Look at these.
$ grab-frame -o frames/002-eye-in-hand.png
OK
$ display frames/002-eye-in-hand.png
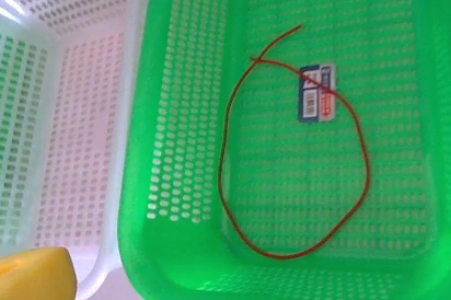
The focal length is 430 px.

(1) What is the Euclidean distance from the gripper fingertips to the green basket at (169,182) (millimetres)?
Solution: The green basket at (169,182) is located 284mm from the end effector's fingertips.
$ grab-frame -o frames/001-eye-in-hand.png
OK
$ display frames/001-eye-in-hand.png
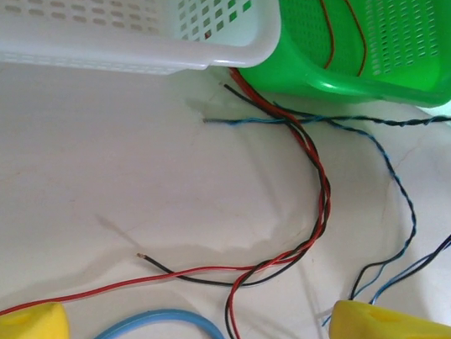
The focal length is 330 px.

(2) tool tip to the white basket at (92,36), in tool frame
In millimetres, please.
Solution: The arm brings its fingertips to the white basket at (92,36) by translating the gripper 54mm to the left, 72mm up and 115mm forward.
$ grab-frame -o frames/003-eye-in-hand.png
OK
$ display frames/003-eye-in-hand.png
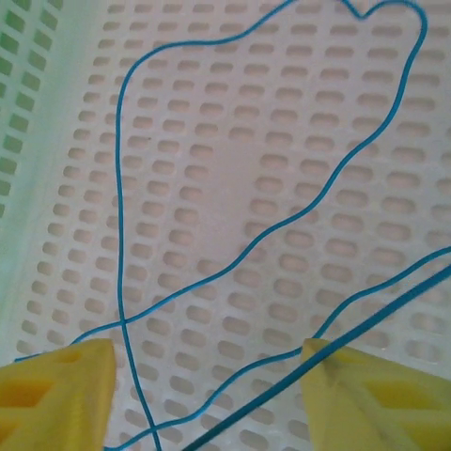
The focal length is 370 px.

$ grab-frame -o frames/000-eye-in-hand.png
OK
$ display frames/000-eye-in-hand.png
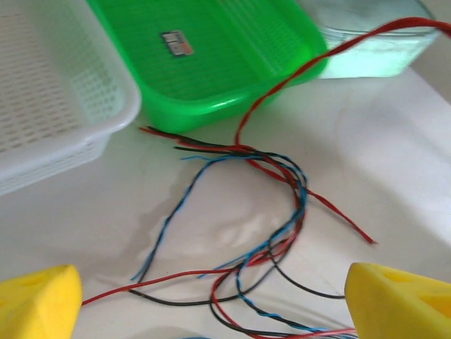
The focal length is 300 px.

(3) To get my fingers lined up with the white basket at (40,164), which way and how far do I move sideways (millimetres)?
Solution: The left/right gap between the gripper fingers and the white basket at (40,164) measures 128mm to the left.
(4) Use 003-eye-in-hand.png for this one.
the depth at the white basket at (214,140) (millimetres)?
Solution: By my estimate, the white basket at (214,140) is 155mm from the camera.
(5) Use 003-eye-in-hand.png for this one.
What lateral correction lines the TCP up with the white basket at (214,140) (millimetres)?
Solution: The horizontal offset in the image from the tool tip to the white basket at (214,140) is 3mm to the right.
